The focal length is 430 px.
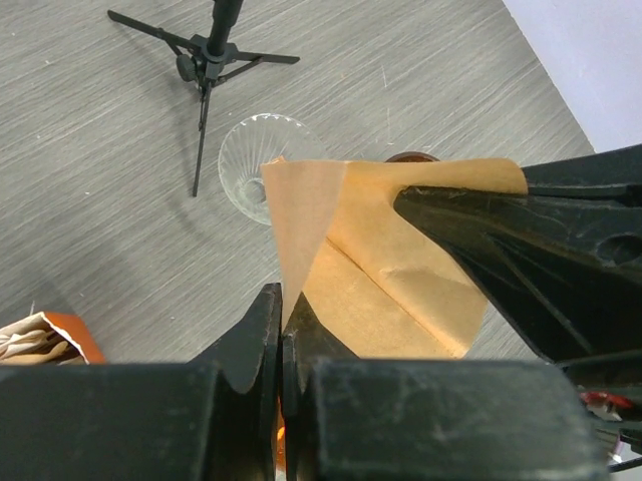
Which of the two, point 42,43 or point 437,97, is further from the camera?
point 437,97

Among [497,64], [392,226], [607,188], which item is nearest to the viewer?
[607,188]

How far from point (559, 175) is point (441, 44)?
0.48 meters

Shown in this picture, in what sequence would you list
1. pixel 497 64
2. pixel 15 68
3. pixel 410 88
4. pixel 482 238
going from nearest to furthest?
pixel 482 238, pixel 15 68, pixel 410 88, pixel 497 64

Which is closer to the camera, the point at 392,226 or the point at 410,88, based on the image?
the point at 392,226

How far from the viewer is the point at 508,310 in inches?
6.25

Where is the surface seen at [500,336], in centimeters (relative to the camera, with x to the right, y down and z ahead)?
(20.7, 11.2, 51.9)

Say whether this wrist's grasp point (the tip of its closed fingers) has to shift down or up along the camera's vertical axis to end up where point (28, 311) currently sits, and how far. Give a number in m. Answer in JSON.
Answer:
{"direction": "down", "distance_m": 0.039}

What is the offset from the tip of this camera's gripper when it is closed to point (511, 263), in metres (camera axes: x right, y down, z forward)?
(0.075, -0.011, -0.005)

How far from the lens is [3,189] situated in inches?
13.39

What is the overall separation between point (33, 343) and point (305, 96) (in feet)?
1.14

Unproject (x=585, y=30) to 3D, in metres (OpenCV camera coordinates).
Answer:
(0.339, -0.270, 0.582)

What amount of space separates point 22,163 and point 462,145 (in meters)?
0.47

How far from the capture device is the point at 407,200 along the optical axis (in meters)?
0.16

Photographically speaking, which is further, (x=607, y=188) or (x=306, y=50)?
(x=306, y=50)

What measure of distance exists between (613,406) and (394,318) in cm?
7.5

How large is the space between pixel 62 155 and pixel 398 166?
0.33 meters

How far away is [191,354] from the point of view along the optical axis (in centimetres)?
38.1

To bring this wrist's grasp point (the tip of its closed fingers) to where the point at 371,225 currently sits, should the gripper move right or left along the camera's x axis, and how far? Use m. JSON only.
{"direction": "right", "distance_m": 0.034}

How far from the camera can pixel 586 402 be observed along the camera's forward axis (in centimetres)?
14.4

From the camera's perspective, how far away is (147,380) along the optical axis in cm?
3.2

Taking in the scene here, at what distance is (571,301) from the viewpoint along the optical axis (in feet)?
0.45

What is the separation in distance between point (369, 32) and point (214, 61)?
23.3cm

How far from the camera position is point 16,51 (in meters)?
0.36

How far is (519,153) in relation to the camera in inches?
22.58

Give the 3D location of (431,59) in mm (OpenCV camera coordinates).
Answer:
(134, -221, 540)

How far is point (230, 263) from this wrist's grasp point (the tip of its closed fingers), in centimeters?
26.8
